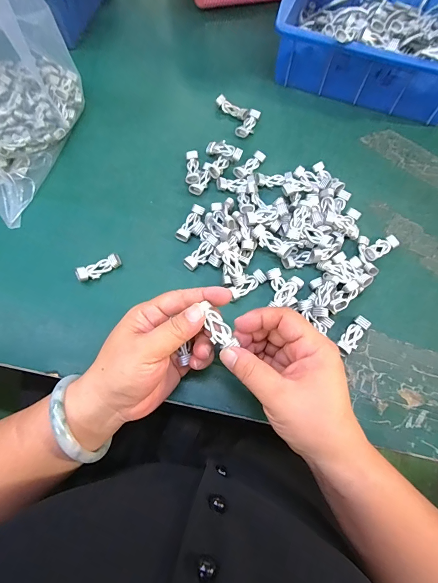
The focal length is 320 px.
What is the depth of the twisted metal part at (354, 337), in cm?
30.6
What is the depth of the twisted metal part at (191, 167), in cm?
37.1
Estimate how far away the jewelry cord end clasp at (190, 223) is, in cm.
34.7
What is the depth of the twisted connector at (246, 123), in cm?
40.1
